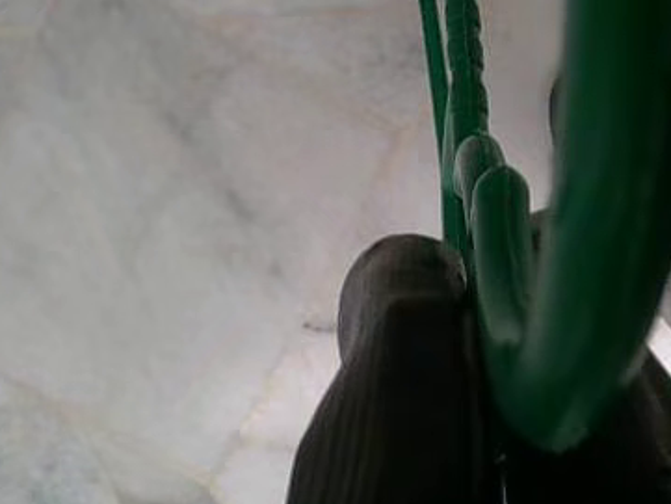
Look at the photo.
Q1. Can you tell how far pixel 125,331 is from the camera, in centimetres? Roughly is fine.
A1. 72 cm

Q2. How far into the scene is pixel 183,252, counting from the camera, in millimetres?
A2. 689 mm

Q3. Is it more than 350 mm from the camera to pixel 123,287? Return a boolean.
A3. true

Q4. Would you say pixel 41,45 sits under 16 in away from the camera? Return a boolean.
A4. false

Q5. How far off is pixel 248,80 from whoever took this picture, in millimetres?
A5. 635 mm

